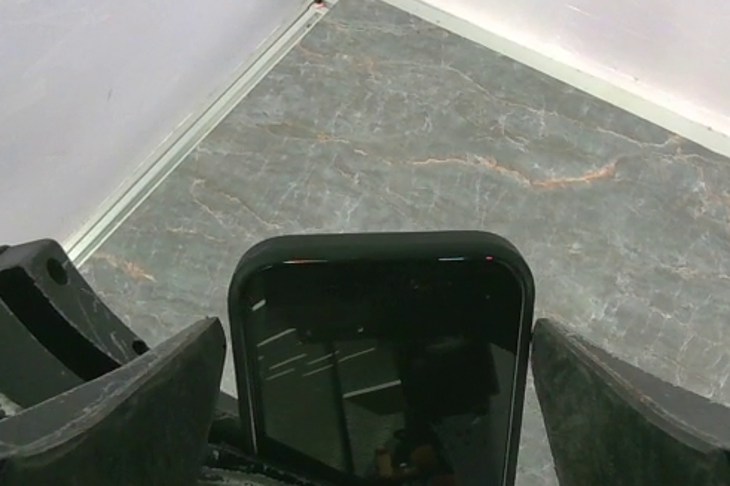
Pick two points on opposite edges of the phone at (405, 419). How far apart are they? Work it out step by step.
Actual span ≈ 7.3 cm
Opposite edges: (247, 419), (519, 419)
Span in the image = 519 − 247 = 272 px
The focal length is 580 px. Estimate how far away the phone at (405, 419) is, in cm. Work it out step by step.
Distance = focal length × actual span ÷ span in the image = 580 × 7.3 ÷ 272 = 15.6 cm
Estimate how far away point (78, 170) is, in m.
0.557
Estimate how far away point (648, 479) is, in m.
0.083
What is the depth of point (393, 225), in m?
0.508
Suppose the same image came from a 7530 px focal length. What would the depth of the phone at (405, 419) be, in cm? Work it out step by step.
Distance = focal length × actual span ÷ span in the image = 7530 × 7.3 ÷ 272 = 202.1 cm
